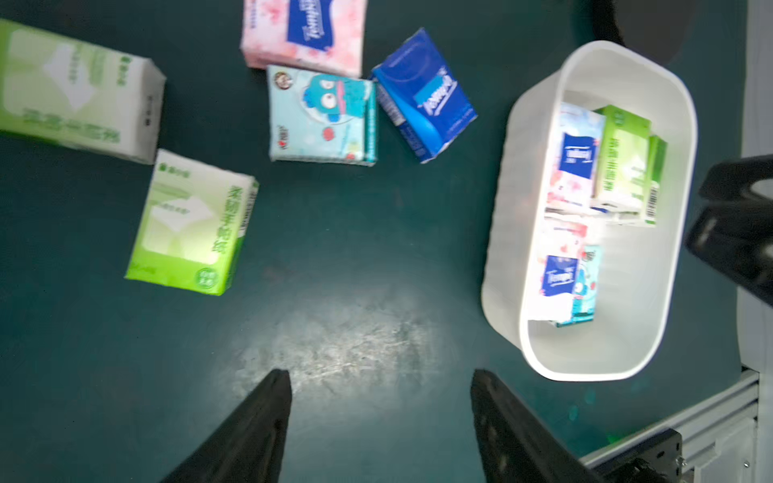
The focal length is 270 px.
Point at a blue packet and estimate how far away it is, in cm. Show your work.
Pixel: (422, 99)
Opposite edges: (390, 119), (453, 75)
Apparent size = √((453 - 390)² + (119 - 75)²) = 77 px
Physical size ≈ 5.6 cm
Depth = focal length · physical size / apparent size = 270 · 5.6 / 77 = 19.6 cm
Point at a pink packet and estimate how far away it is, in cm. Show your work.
Pixel: (307, 34)
Opposite edges: (243, 29), (363, 39)
Apparent size = √((363 - 243)² + (39 - 29)²) = 120 px
Physical size ≈ 7.4 cm
Depth = focal length · physical size / apparent size = 270 · 7.4 / 120 = 16.6 cm
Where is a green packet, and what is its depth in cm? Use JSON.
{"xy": [199, 202], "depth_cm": 16.1}
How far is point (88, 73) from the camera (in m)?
0.142
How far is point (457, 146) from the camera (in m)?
0.237
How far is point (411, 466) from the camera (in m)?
0.246
